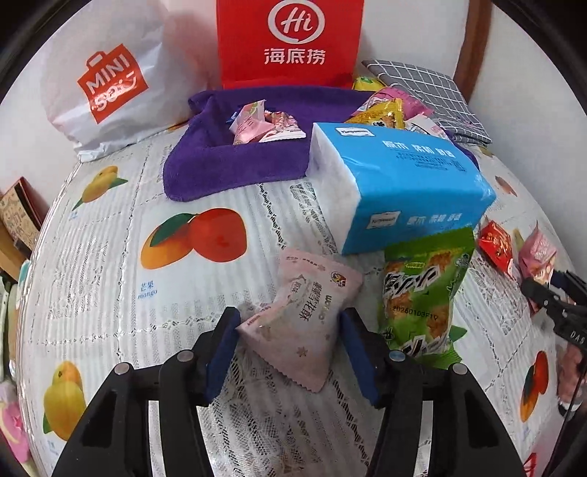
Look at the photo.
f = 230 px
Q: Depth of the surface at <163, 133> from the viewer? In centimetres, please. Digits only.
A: 24.9
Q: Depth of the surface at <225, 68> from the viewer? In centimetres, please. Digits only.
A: 23.6
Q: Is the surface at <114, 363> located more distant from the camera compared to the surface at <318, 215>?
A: no
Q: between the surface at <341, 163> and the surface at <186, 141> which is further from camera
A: surface at <186, 141>
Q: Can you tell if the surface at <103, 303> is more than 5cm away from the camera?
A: yes
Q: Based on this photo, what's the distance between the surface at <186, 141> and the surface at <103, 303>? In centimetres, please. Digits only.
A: 14.7
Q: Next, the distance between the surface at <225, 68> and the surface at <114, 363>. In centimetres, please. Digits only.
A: 36.9
